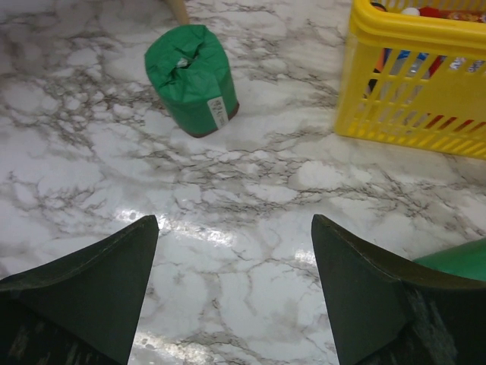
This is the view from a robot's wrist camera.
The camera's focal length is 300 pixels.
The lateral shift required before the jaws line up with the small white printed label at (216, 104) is three centimetres to the left.
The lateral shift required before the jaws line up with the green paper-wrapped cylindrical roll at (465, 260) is twenty-four centimetres to the right.
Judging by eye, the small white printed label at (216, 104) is thirty-nine centimetres from the camera.
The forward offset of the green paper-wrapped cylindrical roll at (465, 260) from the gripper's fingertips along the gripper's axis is five centimetres.
